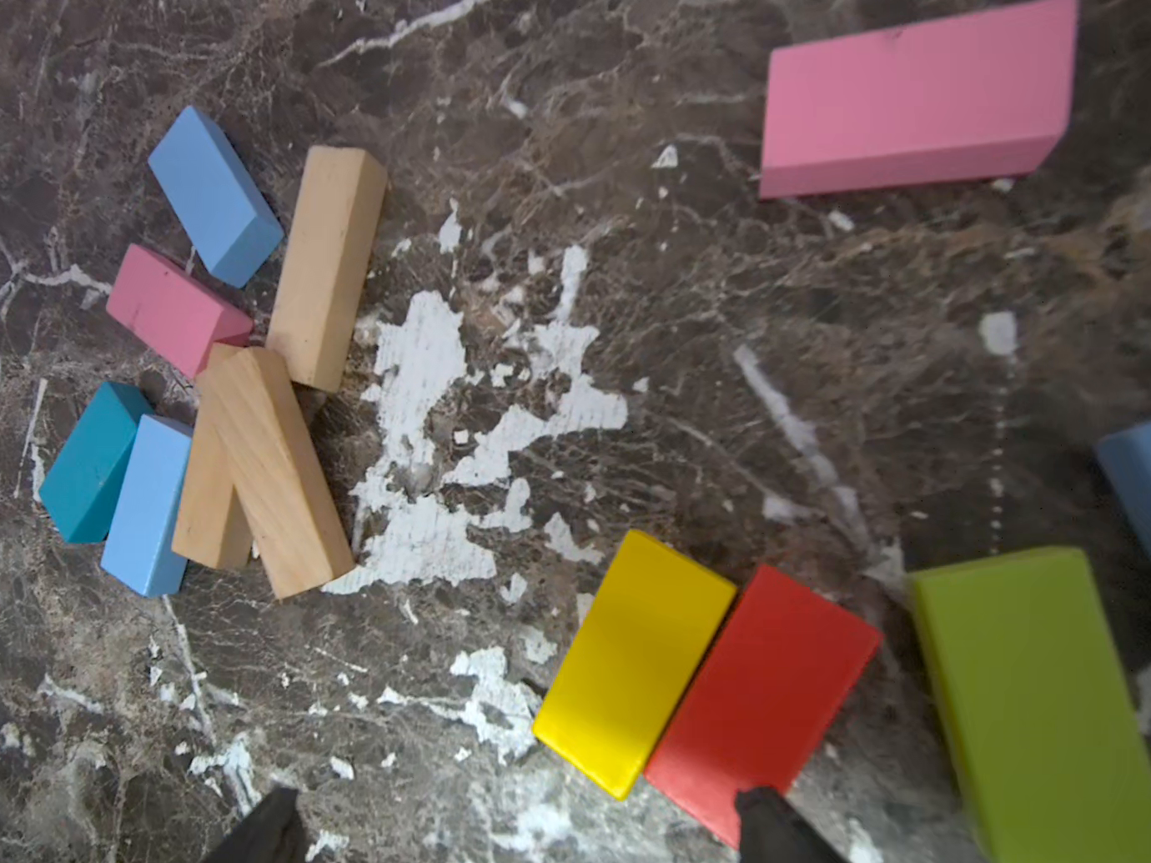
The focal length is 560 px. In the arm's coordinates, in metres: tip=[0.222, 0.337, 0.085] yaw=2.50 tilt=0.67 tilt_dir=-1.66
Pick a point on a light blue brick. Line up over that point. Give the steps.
Light blue brick: pixel (236, 234)
Going straight down, the gripper lands at: (604, 729)
Gap right in the picture ~ -0.134 m
Gap up in the picture ~ 0.151 m
Picture right, in the arm's axes = (cos(yaw), sin(yaw)) = (cos(2.50), sin(2.50)) = (-0.801, 0.598)
Picture up, in the arm's axes = (-sin(yaw), cos(yaw)) = (-0.598, -0.801)
Move = gap right * picture right + gap up * picture up = -0.134 * (-0.801, 0.598) + 0.151 * (-0.598, -0.801) = (0.017, -0.201) m
Goal = tip + move = (0.222, 0.337) + (0.017, -0.201) = (0.239, 0.136) m
Distance to move = sqrt(0.017**2 + (-0.201)**2) = 0.202 m
Lined up already (within 0.02 m)? 0.202 >= 0.02, so no
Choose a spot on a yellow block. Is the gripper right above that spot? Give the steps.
Yellow block: pixel (659, 609)
Going straight down, the gripper lands at: (604, 729)
Gap right in the picture ~ 0.014 m
Gap up in the picture ~ 0.029 m
Picture right, in the arm's axes = (cos(yaw), sin(yaw)) = (cos(2.50), sin(2.50)) = (-0.801, 0.598)
Picture up, in the arm's axes = (-sin(yaw), cos(yaw)) = (-0.598, -0.801)
Move = gap right * picture right + gap up * picture up = 0.014 * (-0.801, 0.598) + 0.029 * (-0.598, -0.801) = (-0.029, -0.015) m
Goal = tip + move = (0.222, 0.337) + (-0.029, -0.015) = (0.193, 0.322) m
Distance to move = sqrt((-0.029)**2 + (-0.015)**2) = 0.033 m
Lined up (within 0.02 m)? 0.033 >= 0.02, so no
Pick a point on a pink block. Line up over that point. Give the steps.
Pink block: pixel (926, 102)
Going straight down, the gripper lands at: (604, 729)
Gap right in the picture ~ 0.077 m
Gap up in the picture ~ 0.140 m
Picture right, in the arm's axes = (cos(yaw), sin(yaw)) = (cos(2.50), sin(2.50)) = (-0.801, 0.598)
Picture up, in the arm's axes = (-sin(yaw), cos(yaw)) = (-0.598, -0.801)
Move = gap right * picture right + gap up * picture up = 0.077 * (-0.801, 0.598) + 0.140 * (-0.598, -0.801) = (-0.145, -0.066) m
Goal = tip + move = (0.222, 0.337) + (-0.145, -0.066) = (0.077, 0.271) m
Distance to move = sqrt((-0.145)**2 + (-0.066)**2) = 0.159 m
Lined up already (within 0.02 m)? 0.159 >= 0.02, so no
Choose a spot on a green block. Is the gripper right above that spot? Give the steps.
Green block: pixel (1026, 672)
Going straight down, the gripper lands at: (604, 729)
Gap right in the picture ~ 0.089 m
Gap up in the picture ~ 0.021 m
Picture right, in the arm's axes = (cos(yaw), sin(yaw)) = (cos(2.50), sin(2.50)) = (-0.801, 0.598)
Picture up, in the arm's axes = (-sin(yaw), cos(yaw)) = (-0.598, -0.801)
Move = gap right * picture right + gap up * picture up = 0.089 * (-0.801, 0.598) + 0.021 * (-0.598, -0.801) = (-0.084, 0.036) m
Goal = tip + move = (0.222, 0.337) + (-0.084, 0.036) = (0.138, 0.373) m
Distance to move = sqrt((-0.084)**2 + 0.036**2) = 0.091 m
Lined up (within 0.02 m)? 0.091 >= 0.02, so no
